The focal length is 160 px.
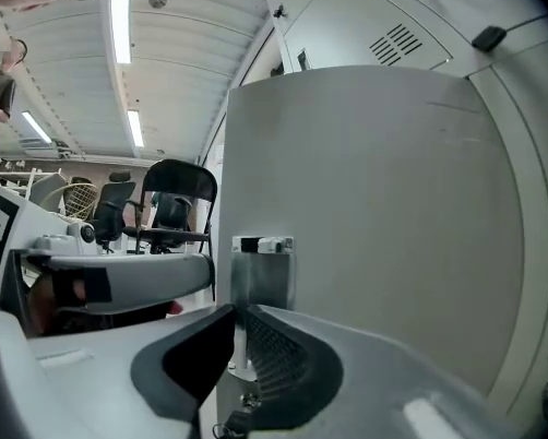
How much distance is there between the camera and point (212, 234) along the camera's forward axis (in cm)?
105.8

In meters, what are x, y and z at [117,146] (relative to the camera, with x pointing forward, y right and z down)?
(2.879, -3.914, -1.961)

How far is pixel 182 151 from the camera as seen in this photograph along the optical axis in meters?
3.787

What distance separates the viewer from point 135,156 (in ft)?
10.957

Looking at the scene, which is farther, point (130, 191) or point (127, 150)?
point (127, 150)

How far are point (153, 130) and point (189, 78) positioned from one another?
1.673 metres

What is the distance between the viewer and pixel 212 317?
83 mm

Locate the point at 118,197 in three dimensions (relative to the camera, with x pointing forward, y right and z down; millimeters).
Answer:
(1351, -1731, -275)

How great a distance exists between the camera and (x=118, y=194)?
1.360 metres

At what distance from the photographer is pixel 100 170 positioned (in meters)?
2.909

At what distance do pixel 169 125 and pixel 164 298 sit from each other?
157.21 inches

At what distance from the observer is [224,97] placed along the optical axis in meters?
2.413

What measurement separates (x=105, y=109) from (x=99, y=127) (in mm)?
678

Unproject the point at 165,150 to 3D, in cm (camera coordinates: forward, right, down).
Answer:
(359.6, -280.5, -189.7)

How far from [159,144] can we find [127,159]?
1.091 meters

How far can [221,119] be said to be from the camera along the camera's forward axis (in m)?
2.692

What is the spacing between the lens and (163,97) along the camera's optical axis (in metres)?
2.085

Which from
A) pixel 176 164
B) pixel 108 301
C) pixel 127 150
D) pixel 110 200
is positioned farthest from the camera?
pixel 127 150

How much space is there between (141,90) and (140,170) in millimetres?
2508

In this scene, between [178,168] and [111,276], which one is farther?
[178,168]

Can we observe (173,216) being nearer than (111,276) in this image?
No

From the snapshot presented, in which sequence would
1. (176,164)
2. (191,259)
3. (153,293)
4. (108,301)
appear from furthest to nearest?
(176,164) > (191,259) > (153,293) > (108,301)

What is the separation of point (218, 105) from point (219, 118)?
245 mm
